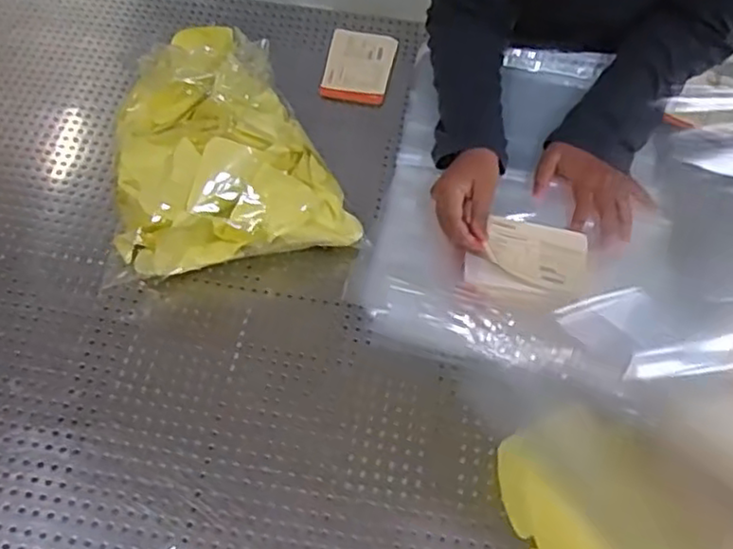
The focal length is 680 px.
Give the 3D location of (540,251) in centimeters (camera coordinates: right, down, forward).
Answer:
(18.7, -2.5, 75.2)

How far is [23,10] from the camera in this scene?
37.33 inches

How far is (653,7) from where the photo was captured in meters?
0.887

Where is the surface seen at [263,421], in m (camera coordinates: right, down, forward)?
(-0.099, 0.141, 0.645)

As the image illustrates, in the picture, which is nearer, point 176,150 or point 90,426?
point 90,426

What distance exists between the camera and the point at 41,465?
593mm

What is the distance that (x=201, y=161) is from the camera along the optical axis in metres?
0.684

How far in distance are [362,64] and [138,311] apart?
1.527ft

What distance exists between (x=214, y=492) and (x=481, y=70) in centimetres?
61.1

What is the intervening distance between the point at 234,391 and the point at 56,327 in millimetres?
200

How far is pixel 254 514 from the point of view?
0.594 meters

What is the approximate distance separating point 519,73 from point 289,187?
393 mm

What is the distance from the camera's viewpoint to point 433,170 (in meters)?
0.818

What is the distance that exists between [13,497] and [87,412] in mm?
95

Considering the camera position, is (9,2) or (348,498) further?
(9,2)

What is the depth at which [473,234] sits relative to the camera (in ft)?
2.401

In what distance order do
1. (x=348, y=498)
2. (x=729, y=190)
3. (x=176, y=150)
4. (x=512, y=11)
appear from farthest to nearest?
(x=512, y=11)
(x=729, y=190)
(x=176, y=150)
(x=348, y=498)

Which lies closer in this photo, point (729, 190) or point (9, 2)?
point (729, 190)

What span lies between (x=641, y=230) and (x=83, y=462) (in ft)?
2.071

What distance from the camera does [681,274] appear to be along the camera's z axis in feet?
2.470

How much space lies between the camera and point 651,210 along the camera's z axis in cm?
79.2

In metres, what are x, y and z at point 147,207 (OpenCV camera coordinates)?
(-0.224, -0.068, 0.685)

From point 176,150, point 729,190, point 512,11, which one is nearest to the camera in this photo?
point 176,150
